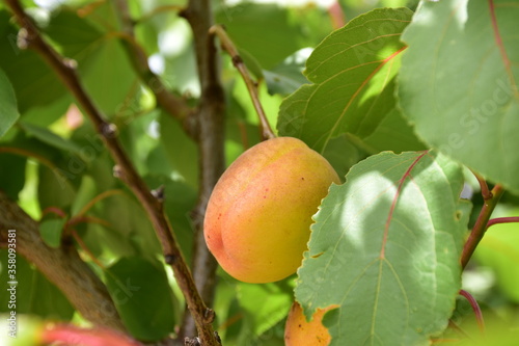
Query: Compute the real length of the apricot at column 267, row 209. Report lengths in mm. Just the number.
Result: 45
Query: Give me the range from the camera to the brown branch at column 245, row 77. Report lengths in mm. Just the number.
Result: 333
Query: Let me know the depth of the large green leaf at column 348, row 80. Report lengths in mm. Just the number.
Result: 309
